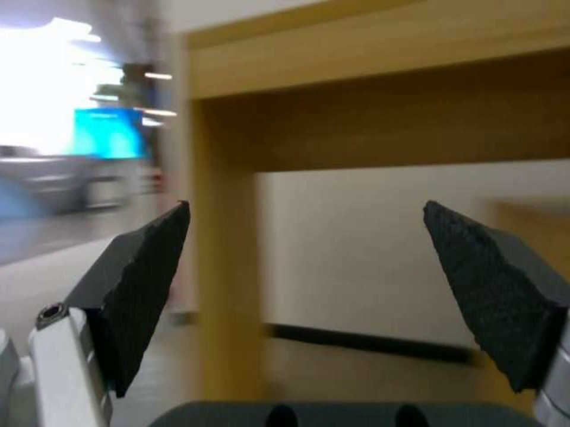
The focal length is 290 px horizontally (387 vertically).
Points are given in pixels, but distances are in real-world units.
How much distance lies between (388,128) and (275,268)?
0.647 meters

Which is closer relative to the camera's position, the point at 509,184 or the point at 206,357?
the point at 206,357

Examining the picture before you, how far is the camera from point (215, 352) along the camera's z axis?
29.22 inches

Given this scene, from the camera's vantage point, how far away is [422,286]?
1090 mm

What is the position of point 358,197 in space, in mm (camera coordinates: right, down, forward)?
(278, -41, 1108)

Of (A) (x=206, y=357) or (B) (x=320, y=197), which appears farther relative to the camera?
(B) (x=320, y=197)

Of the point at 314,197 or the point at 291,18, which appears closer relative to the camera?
the point at 291,18

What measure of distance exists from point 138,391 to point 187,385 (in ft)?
0.600

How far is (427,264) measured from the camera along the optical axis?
1.076m

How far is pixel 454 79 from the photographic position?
73.5 centimetres

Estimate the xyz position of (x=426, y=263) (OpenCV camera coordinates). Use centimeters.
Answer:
(52.6, 14.6, 107.7)

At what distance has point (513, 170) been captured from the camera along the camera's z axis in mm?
971

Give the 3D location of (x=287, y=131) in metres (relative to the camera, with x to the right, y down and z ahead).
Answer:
(0.003, -0.179, 0.860)

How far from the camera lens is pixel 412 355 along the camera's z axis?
1.121 m

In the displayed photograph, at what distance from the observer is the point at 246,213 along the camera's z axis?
3.015 ft

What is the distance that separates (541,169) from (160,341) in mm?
1591

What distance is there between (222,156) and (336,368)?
0.723 meters

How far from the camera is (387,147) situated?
2.603 ft

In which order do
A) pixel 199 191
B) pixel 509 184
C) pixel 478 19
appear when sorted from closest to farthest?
pixel 478 19 < pixel 199 191 < pixel 509 184

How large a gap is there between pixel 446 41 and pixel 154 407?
1.133m

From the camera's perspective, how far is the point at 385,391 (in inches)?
37.81

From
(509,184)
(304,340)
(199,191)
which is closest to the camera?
(199,191)

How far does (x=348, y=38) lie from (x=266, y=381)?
2.910 ft
